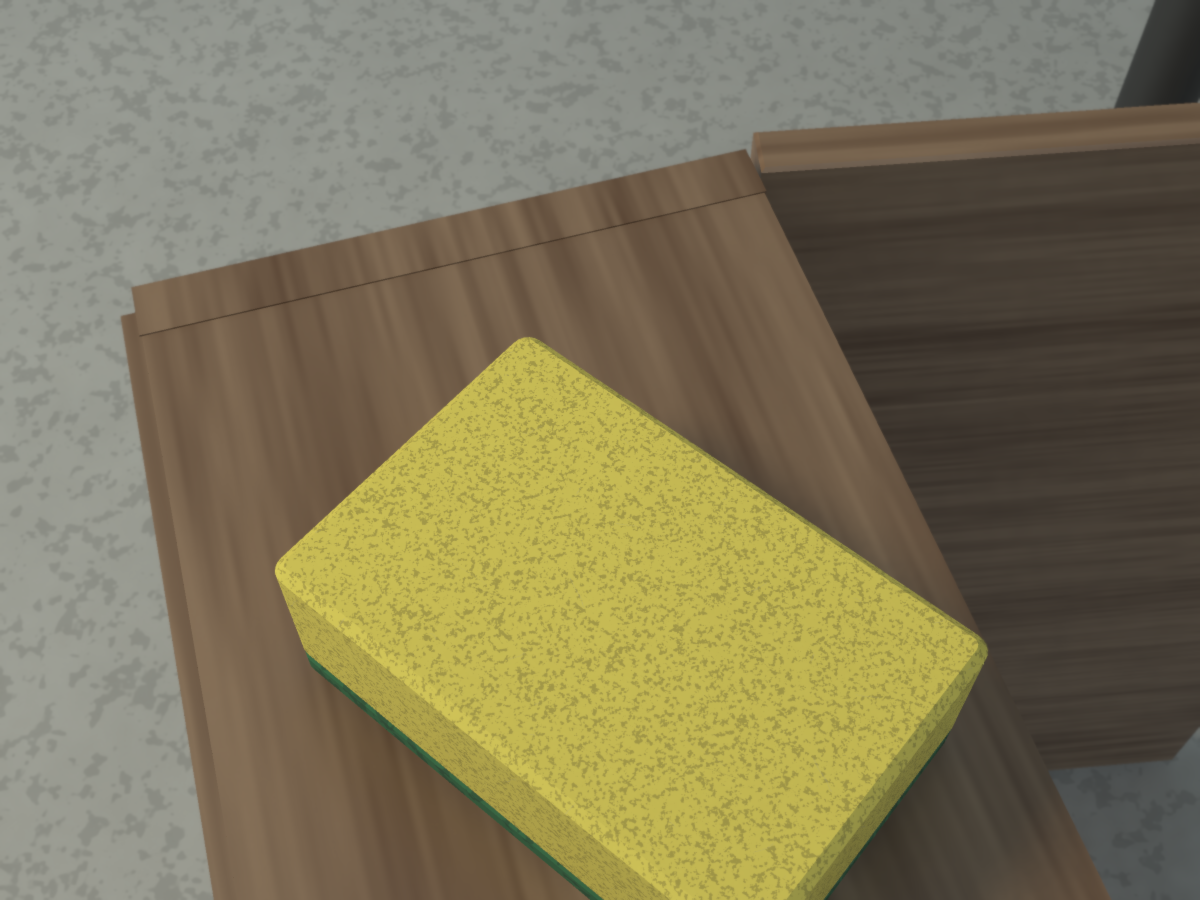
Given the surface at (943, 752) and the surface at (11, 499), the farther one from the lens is the surface at (11, 499).
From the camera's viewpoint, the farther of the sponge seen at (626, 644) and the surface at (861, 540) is the surface at (861, 540).
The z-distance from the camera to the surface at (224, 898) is 0.268 meters.
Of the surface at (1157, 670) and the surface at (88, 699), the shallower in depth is the surface at (1157, 670).
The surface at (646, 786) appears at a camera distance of 0.239 meters.
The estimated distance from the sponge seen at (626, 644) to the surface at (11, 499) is 0.670 meters.
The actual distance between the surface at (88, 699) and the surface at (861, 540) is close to 0.569 meters.
